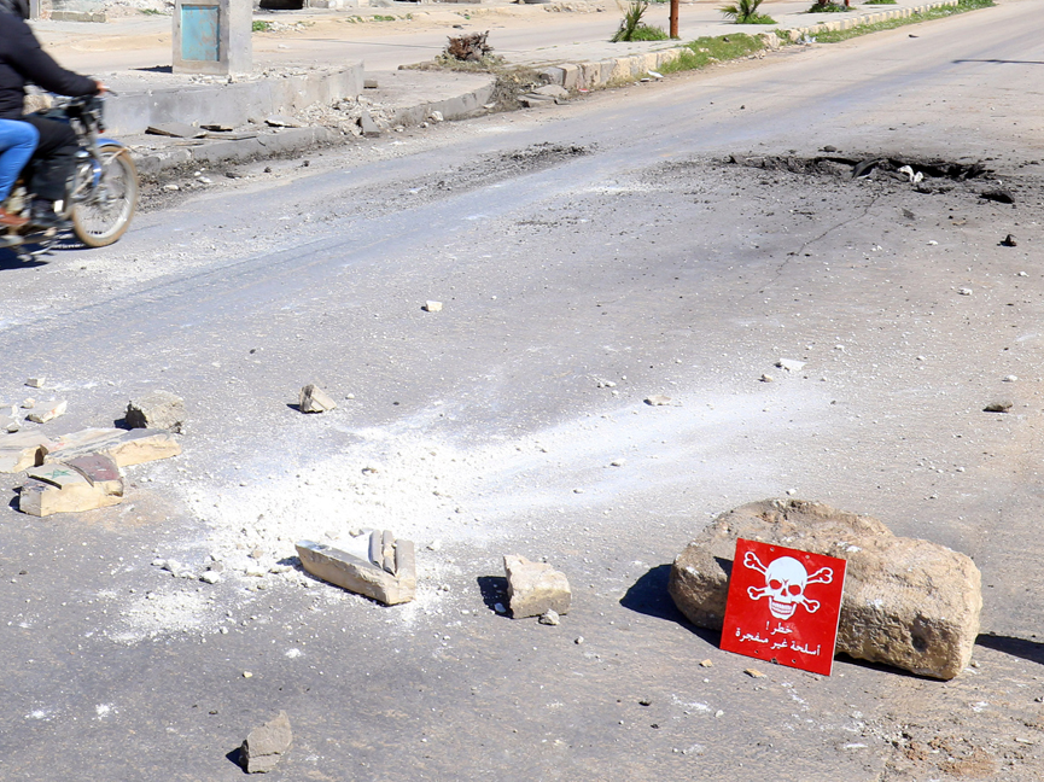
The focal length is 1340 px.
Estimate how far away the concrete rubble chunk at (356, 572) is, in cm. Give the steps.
Opposite edges: (301, 562), (414, 552)
Actual span ≈ 32.8 cm
Span in pixels = √((414 − 301)² + (562 − 552)²) = 113 px
Distance = focal length × actual span / span in pixels = 1340 × 32.8 / 113 = 389.0 cm
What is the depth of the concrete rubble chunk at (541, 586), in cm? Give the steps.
Opposite edges: (507, 587), (570, 587)
Actual span ≈ 17.6 cm
Span in pixels = 570 − 507 = 63 px
Distance = focal length × actual span / span in pixels = 1340 × 17.6 / 63 = 374.3 cm
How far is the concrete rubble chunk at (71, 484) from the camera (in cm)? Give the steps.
Opposite edges: (19, 498), (123, 478)
Actual span ≈ 34.9 cm
Span in pixels = √((123 − 19)² + (498 − 478)²) = 106 px
Distance = focal length × actual span / span in pixels = 1340 × 34.9 / 106 = 441.2 cm
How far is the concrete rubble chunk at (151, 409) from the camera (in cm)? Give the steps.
Opposite edges: (125, 413), (186, 413)
Actual span ≈ 22.6 cm
Span in pixels = 186 − 125 = 61 px
Distance = focal length × actual span / span in pixels = 1340 × 22.6 / 61 = 496.5 cm
